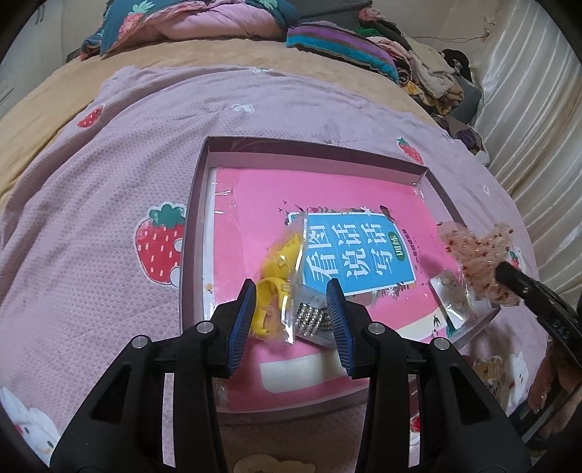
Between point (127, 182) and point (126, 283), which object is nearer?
point (126, 283)

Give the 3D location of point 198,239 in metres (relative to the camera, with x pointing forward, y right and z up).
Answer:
(0.158, -0.069, -0.006)

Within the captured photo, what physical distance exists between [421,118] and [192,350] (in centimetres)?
81.0

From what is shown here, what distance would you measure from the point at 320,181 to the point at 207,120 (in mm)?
166

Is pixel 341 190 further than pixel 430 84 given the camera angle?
No

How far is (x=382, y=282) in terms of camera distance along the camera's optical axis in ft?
0.618

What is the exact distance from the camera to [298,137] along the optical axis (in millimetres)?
278

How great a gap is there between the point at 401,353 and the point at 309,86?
501mm

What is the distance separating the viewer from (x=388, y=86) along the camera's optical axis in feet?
2.390

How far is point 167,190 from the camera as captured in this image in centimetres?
18.3

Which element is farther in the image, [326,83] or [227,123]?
[326,83]

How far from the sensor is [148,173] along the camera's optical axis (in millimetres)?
183

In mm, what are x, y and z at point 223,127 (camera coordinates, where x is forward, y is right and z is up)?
(252, -84, 131)

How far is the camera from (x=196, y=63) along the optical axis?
434mm

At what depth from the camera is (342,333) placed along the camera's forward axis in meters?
0.081

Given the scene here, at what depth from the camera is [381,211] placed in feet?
0.795

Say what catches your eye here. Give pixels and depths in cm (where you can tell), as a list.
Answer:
- glittery pink bow (476, 262): 14.1 cm
- small clear packet (453, 298)
- tray (313, 148): 23.0 cm
- pink book (254, 203): 20.4 cm

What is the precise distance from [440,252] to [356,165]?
0.499 ft
